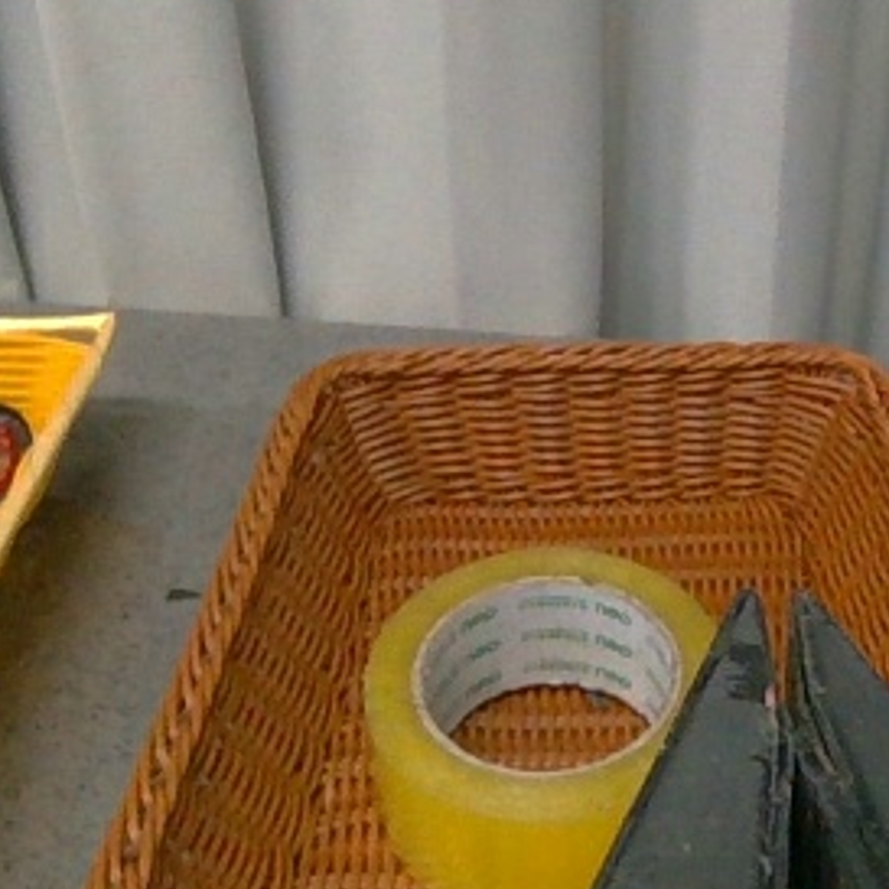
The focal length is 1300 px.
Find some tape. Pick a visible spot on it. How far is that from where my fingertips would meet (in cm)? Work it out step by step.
Where the fingertips would meet: pixel (736, 623), depth ≈ 10.0 cm
Tape: pixel (512, 845), depth ≈ 34.7 cm
Forward = object depth − fingertip depth = 34.7 − 10.0 = 24.7 cm
Right of the fingertips ≈ -4.1 cm
Down from the fingertips ≈ 11.5 cm
Total distance = √(forward² + right² + down²) = √(24.7² + (-4.1)² + 11.5²) = 27.6 cm
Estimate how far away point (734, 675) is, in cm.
8.6
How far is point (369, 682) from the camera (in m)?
0.382
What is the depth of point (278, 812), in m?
0.395
